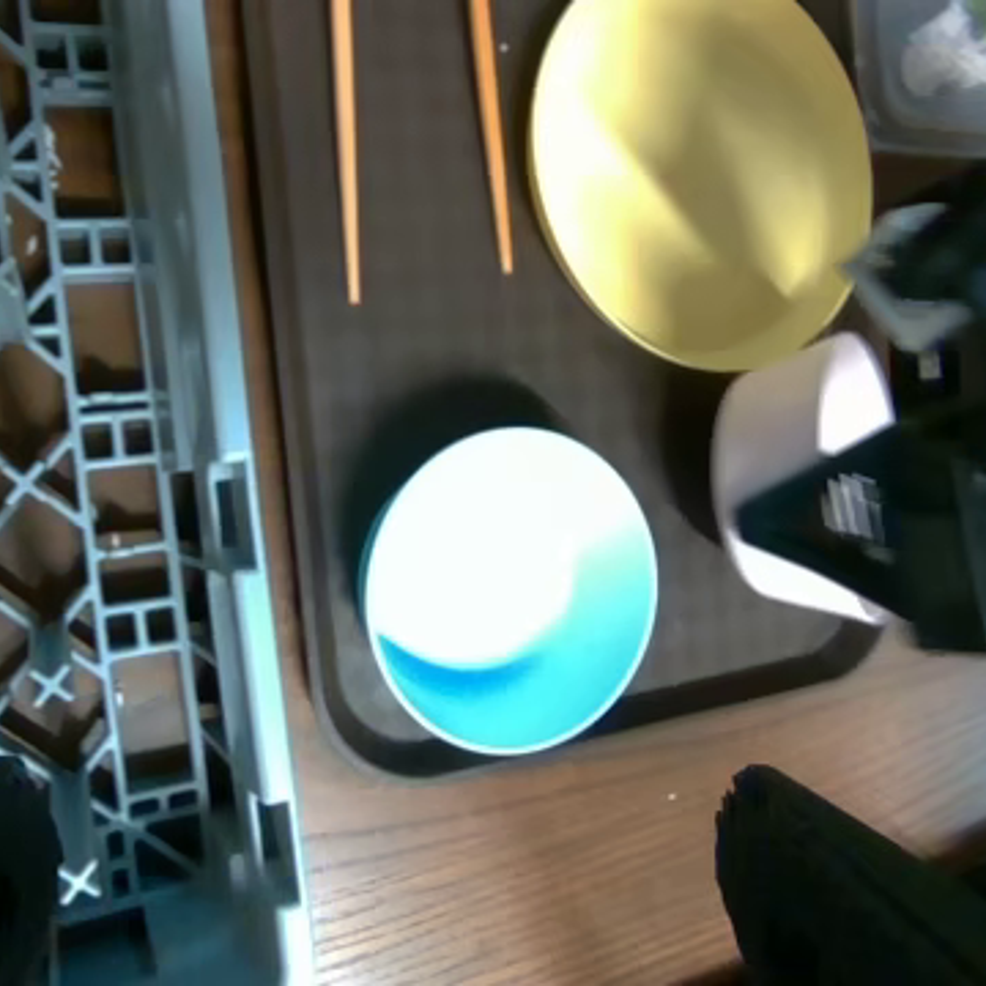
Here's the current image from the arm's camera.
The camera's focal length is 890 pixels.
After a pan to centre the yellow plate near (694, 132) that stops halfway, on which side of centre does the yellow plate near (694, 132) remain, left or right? right
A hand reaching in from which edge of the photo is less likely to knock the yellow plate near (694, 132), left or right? left
